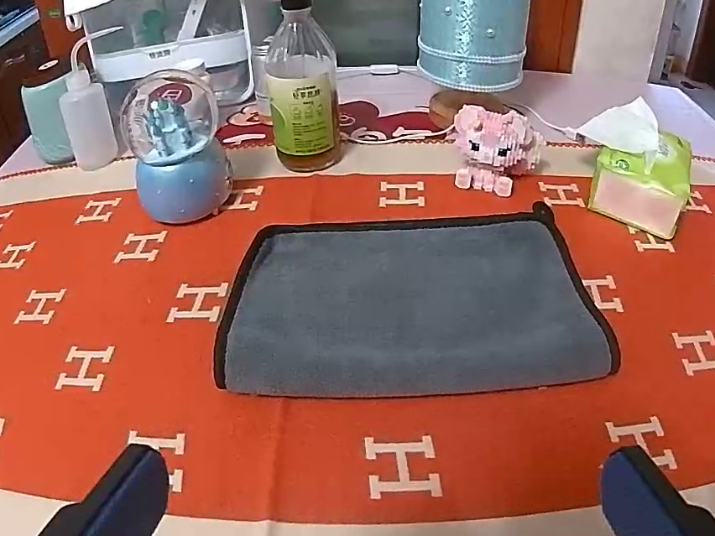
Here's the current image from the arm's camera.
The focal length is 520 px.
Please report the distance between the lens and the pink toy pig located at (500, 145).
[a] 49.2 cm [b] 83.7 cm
[a]
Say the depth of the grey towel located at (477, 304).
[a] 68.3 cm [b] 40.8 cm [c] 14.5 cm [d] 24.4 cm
[b]
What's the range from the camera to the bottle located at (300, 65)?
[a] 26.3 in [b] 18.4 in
[b]
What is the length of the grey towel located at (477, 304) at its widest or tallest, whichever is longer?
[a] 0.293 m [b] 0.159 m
[a]
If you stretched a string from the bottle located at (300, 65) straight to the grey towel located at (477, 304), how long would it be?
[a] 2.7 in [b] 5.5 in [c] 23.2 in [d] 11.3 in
[d]
